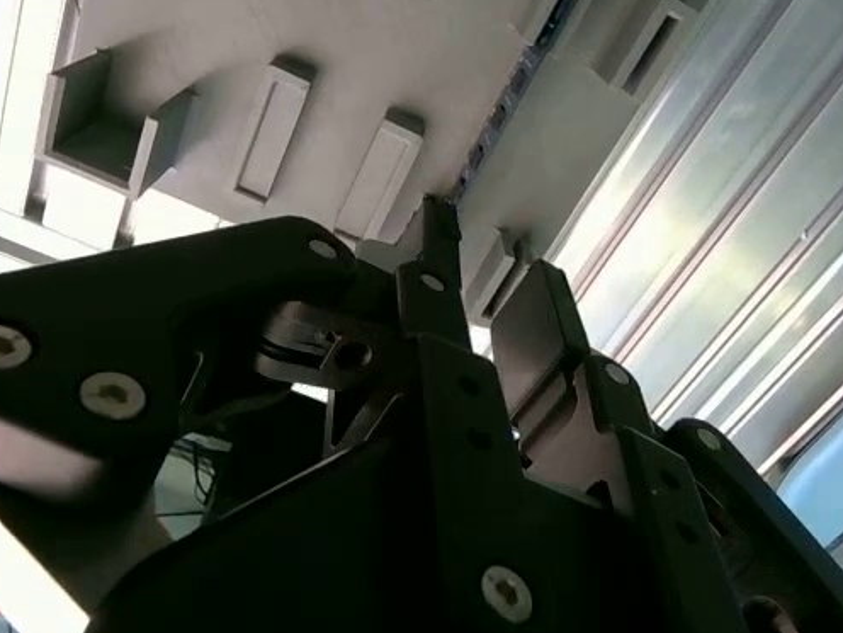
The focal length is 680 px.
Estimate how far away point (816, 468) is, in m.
0.334
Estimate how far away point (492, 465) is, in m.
0.082
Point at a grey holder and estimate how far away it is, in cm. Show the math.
Pixel: (121, 155)
Opposite edges: (48, 91), (177, 152)
Span in the image = √((177 − 48)² + (152 − 91)²) = 143 px
Real span ≈ 5.0 cm
Distance from the camera = focal length × real span / span in the image = 680 × 5.0 / 143 = 23.8 cm
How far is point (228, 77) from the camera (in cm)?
26.1
